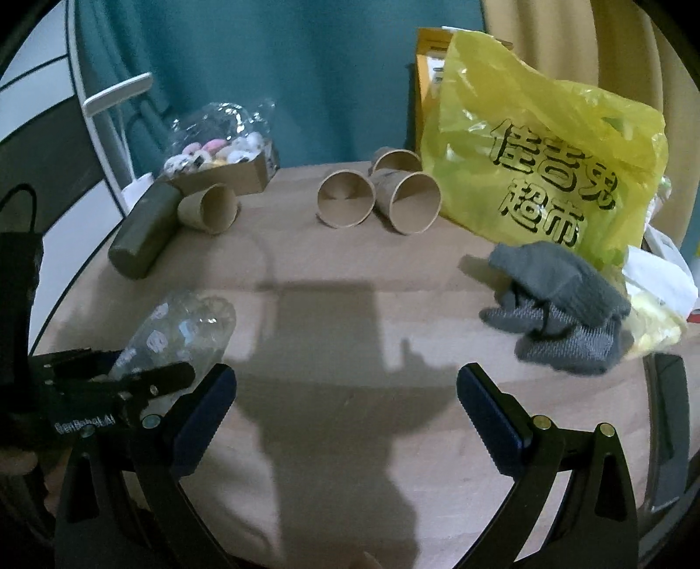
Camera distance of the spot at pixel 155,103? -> 37.5cm
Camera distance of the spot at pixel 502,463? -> 6.0cm
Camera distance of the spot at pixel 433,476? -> 13.7cm
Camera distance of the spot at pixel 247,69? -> 36.6cm
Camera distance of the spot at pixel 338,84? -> 38.8cm
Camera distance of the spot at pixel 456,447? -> 14.8cm
